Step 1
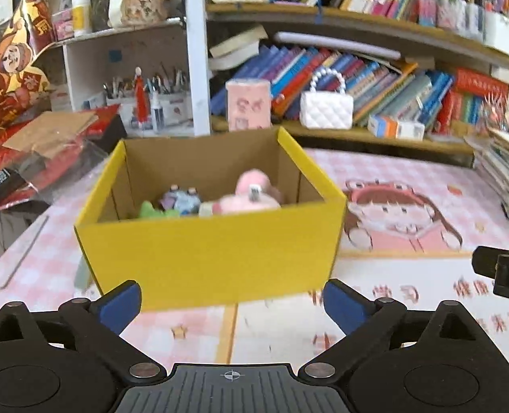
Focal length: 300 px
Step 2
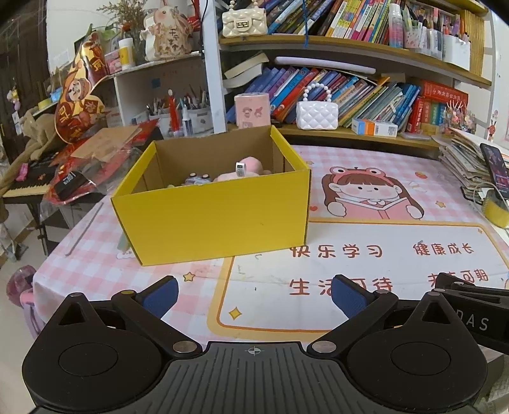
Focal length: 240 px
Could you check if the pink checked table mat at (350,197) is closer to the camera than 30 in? Yes
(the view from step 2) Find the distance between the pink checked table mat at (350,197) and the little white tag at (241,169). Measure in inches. Approximately 9.9 in
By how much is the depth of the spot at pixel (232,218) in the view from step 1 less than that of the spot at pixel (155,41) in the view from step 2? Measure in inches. 9.6 in
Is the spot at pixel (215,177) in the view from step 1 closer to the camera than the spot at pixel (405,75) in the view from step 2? Yes
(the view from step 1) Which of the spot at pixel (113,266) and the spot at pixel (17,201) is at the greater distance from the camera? The spot at pixel (17,201)
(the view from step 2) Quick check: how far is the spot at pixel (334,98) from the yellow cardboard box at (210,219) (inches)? Approximately 23.8 in
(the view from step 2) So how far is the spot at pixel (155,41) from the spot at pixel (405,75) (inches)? Approximately 32.3 in
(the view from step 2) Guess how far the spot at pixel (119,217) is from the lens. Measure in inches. Approximately 10.3 in
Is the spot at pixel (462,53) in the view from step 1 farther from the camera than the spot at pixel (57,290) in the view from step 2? Yes
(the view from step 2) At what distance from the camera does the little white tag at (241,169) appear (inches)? Approximately 11.2 in
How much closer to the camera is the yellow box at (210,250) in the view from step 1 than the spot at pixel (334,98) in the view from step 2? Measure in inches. 15.3 in
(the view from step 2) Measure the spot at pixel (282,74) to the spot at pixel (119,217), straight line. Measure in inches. Approximately 25.0 in
